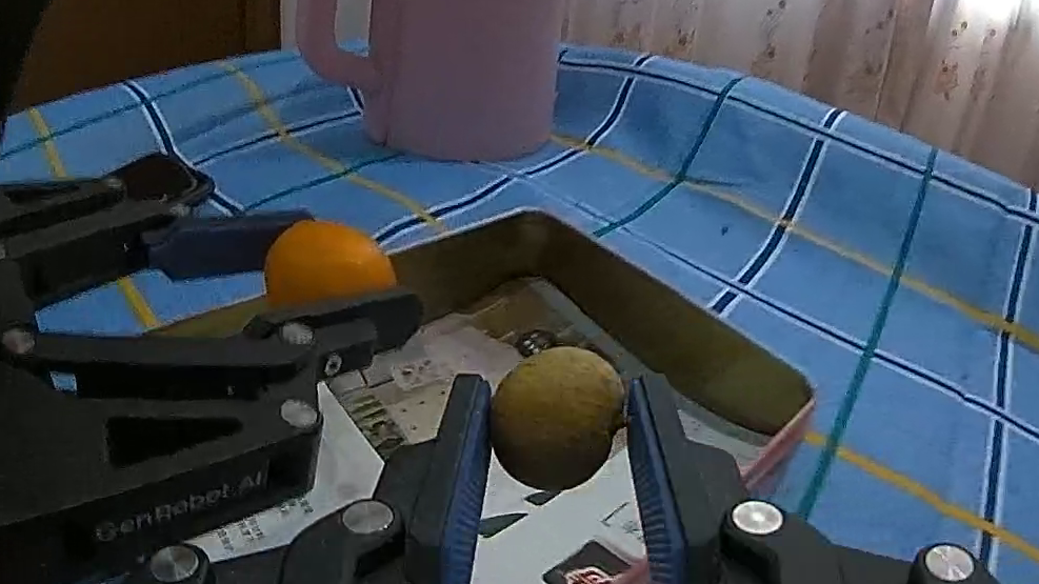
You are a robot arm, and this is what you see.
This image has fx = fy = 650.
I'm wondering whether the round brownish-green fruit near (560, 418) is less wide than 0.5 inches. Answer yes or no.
No.
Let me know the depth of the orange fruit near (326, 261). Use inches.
6.5 inches.
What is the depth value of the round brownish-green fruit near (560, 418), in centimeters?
10.6 centimeters.
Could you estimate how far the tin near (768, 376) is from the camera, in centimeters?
20.6 centimeters.
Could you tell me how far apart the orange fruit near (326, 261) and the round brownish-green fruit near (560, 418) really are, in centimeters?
8.8 centimeters.
